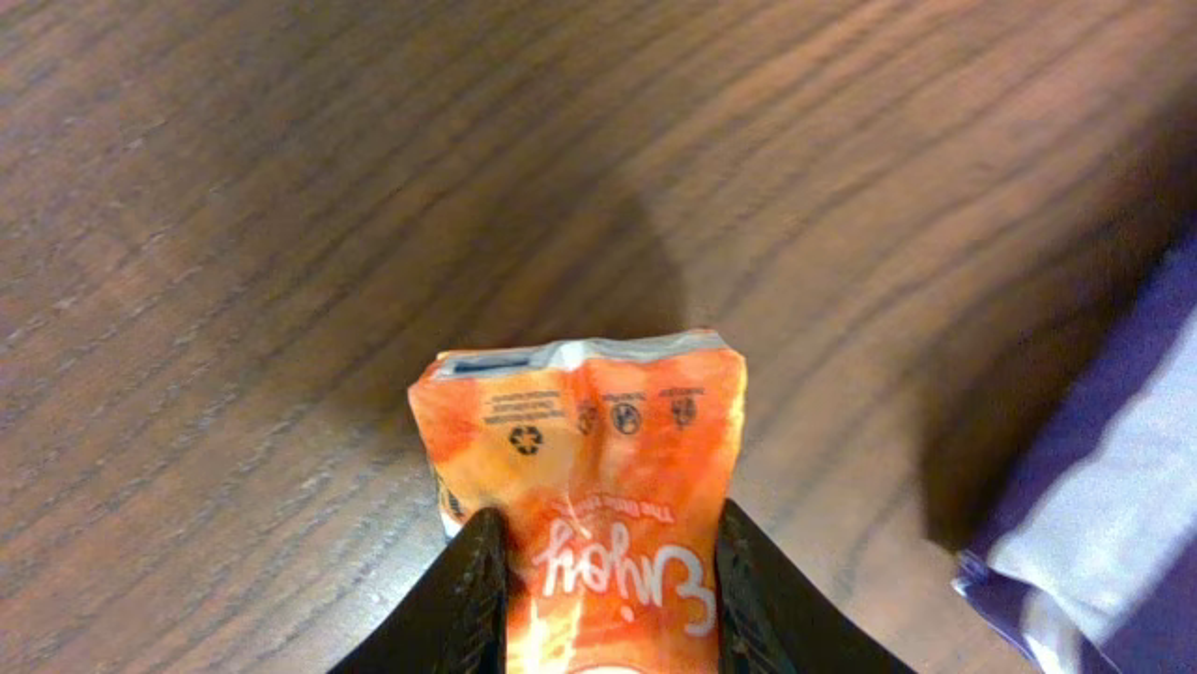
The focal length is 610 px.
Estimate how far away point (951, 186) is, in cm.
12.5
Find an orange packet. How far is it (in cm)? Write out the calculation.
Location: (580, 431)
Endpoints: (439, 503), (721, 500)
Size in the image = sqrt((721 - 439)**2 + (503 - 500)**2) = 282 px
Physical size ~ 4.0 cm
Depth = focal length * physical size / size in the image = 610 * 4.0 / 282 = 8.7 cm
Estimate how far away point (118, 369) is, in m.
0.105
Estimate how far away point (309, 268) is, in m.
0.108
